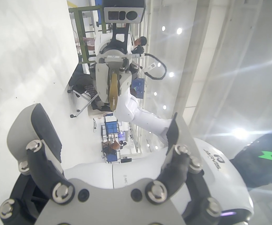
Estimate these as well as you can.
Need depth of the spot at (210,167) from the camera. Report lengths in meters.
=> ~0.404 m
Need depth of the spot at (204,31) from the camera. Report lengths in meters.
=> ~3.412 m
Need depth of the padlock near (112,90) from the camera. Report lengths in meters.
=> ~0.167 m
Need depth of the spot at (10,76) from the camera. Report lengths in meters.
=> ~0.161 m
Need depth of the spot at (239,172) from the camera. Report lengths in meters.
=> ~0.475 m
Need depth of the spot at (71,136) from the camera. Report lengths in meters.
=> ~2.196 m
